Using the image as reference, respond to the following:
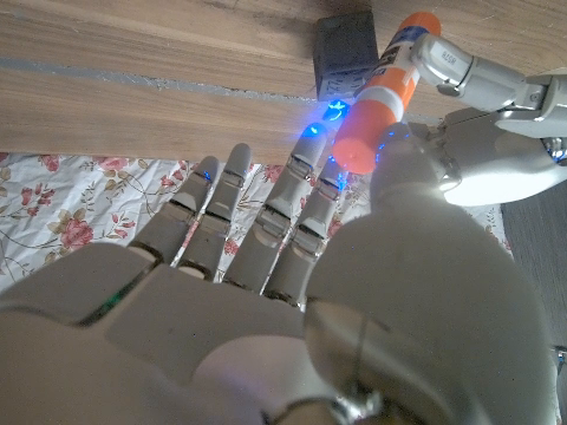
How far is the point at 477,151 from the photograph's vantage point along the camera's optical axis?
0.668ft

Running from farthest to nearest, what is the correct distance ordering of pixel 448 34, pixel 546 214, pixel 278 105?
pixel 546 214 → pixel 278 105 → pixel 448 34

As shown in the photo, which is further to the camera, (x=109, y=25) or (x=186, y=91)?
(x=186, y=91)

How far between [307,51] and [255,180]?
0.36 meters

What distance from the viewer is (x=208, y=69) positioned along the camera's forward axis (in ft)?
1.05

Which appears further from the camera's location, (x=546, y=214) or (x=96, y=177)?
(x=546, y=214)

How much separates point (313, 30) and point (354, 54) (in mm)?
55

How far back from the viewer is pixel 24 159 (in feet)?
1.49

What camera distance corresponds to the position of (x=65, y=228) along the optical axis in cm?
46.4

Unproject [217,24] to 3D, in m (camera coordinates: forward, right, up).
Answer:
(0.263, -0.067, 0.173)

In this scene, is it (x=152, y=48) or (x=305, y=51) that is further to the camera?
(x=305, y=51)

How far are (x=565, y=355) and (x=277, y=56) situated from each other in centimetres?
211.7

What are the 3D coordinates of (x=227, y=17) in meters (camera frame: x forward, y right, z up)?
(0.258, -0.056, 0.175)

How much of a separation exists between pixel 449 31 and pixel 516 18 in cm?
6.9

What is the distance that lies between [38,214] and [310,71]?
1.736 ft

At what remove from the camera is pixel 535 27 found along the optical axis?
345 mm

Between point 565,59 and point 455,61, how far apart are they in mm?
435

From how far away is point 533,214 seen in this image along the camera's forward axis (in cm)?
162.0

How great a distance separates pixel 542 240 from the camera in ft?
5.24

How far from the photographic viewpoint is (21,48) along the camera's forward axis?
0.818 ft

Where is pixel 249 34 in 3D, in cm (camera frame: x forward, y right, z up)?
(28.3, -3.7, 17.3)

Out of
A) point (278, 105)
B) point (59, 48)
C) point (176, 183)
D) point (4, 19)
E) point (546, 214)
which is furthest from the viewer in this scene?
point (546, 214)

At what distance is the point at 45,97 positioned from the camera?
1.043 ft
